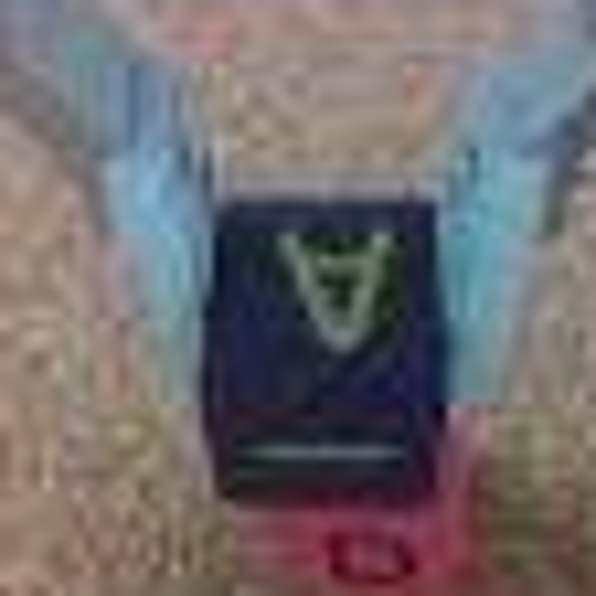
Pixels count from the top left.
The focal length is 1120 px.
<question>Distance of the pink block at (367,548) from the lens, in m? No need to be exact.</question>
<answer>0.20 m</answer>
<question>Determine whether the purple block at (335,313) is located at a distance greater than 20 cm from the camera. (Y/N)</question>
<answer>N</answer>
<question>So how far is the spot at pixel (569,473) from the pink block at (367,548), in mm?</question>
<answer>57 mm</answer>
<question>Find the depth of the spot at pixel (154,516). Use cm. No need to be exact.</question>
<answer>24 cm</answer>
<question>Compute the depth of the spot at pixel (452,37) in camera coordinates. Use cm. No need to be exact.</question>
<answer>32 cm</answer>
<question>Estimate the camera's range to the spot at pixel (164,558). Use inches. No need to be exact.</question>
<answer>9 in</answer>
